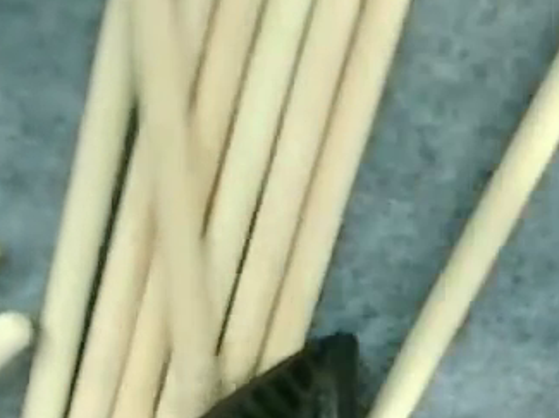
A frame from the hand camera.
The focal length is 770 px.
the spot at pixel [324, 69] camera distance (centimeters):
12
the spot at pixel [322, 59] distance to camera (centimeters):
12
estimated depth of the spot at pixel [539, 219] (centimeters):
12
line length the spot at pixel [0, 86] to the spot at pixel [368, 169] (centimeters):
6
